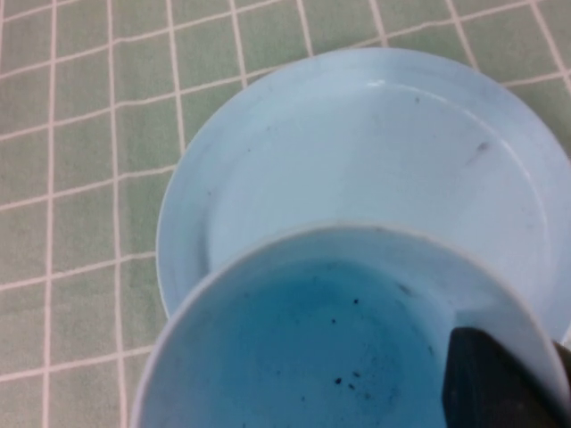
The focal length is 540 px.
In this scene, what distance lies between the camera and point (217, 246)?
0.267m

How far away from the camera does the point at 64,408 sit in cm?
26.1

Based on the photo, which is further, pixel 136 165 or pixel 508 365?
pixel 136 165

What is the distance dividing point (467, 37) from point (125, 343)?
0.764 ft

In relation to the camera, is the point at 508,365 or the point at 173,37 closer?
the point at 508,365

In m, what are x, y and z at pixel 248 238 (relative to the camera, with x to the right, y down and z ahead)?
(-0.015, 0.009, 0.265)

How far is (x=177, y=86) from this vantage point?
12.29 inches

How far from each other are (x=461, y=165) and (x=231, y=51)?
14.6 centimetres

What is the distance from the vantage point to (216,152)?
0.277 meters

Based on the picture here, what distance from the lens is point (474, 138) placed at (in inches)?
10.12

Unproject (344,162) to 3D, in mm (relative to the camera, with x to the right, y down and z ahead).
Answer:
(33, -28, 267)

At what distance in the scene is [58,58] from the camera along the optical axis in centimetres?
34.3

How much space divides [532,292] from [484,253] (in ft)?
0.080

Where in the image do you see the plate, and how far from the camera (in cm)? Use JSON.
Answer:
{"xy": [375, 152], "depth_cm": 26.5}

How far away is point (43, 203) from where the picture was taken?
0.306 metres

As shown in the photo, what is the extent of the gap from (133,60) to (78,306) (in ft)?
0.493

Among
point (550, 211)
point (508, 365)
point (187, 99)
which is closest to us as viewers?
point (508, 365)

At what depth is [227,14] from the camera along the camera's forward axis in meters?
0.322
